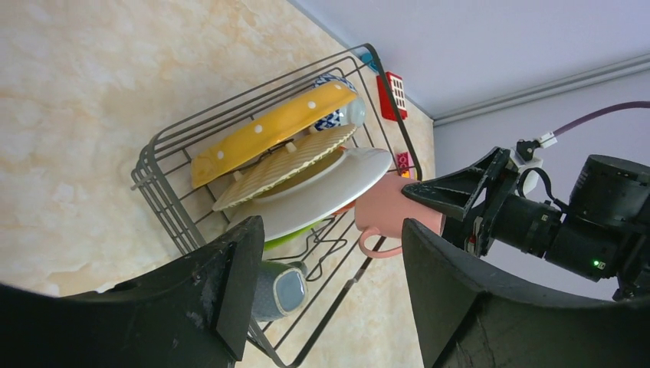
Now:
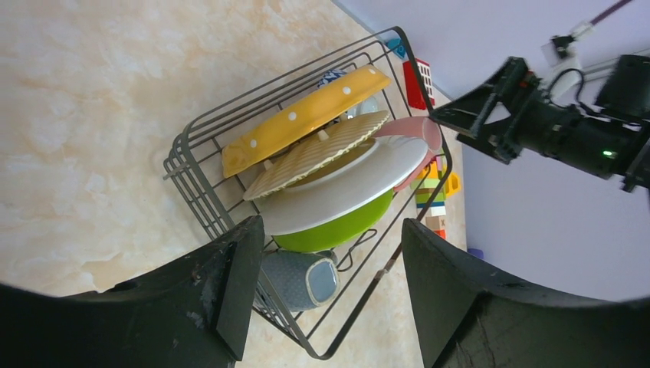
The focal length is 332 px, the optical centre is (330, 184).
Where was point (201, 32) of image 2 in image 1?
[176, 45]
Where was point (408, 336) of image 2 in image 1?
[382, 342]
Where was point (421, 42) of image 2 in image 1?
[393, 58]
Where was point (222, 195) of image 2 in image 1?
[191, 206]
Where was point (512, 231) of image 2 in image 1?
hidden
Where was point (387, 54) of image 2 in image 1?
[359, 69]
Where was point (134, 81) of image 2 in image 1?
[106, 92]
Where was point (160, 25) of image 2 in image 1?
[133, 37]
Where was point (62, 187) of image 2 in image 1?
[27, 197]
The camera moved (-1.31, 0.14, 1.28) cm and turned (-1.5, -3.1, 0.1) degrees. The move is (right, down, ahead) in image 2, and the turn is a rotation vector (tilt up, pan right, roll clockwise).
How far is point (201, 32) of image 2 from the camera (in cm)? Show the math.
Same point in image 1: (176, 45)
Lens distortion: small
Corrected for the turn = (176, 45) rotated by (1.5, 3.1, -0.1) degrees = (195, 38)
Shift in x = 195 - 201 = -6 px, too small to triangulate
Depth by eye ~ 38.5 cm
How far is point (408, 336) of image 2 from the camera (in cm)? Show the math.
Same point in image 1: (382, 342)
Lens distortion: small
Corrected for the turn = (382, 342) rotated by (1.5, 3.1, -0.1) degrees = (400, 333)
Shift in x = 400 - 408 = -8 px, too small to triangulate
Depth by eye ~ 60.5 cm
